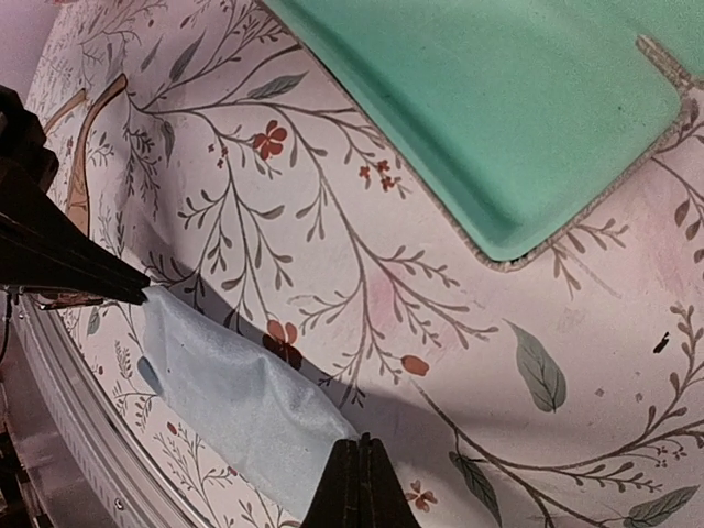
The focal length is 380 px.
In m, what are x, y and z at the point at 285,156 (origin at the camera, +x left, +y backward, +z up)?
(0.024, -0.127, 0.037)

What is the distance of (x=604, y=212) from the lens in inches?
3.12

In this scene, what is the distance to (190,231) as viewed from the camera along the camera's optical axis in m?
0.15

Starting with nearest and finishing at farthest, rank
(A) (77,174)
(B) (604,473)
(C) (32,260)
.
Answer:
(B) (604,473) → (C) (32,260) → (A) (77,174)

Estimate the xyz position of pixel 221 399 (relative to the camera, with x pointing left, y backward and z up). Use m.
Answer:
(0.049, -0.128, -0.051)

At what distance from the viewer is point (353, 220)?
113 millimetres

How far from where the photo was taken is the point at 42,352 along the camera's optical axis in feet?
0.91

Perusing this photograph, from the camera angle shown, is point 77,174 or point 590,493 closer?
point 590,493

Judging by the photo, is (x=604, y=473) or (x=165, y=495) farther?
(x=165, y=495)

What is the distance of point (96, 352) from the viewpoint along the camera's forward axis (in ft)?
0.68

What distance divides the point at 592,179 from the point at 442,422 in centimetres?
7.7

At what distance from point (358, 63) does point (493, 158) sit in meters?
0.05

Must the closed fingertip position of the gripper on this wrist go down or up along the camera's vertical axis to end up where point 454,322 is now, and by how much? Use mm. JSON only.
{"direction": "up", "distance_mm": 36}

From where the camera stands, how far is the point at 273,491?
0.388 ft

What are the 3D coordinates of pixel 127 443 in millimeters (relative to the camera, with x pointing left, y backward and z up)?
(145, -190, -116)

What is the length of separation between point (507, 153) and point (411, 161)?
26 millimetres

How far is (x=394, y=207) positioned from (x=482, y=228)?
0.03m

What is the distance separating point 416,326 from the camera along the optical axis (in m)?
0.10

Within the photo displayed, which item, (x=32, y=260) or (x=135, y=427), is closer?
(x=32, y=260)

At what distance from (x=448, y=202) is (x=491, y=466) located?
0.07m

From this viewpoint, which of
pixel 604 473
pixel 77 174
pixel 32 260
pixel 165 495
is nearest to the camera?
pixel 604 473

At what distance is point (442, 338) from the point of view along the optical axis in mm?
100

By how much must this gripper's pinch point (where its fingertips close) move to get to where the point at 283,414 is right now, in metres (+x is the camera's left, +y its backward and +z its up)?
(0.024, -0.021, 0.003)

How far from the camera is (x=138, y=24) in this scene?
19.7 cm

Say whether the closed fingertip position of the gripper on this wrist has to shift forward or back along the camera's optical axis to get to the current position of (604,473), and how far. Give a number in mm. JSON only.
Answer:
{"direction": "back", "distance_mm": 18}

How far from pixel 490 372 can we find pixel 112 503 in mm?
305

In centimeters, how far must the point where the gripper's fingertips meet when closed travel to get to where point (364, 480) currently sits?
2.0
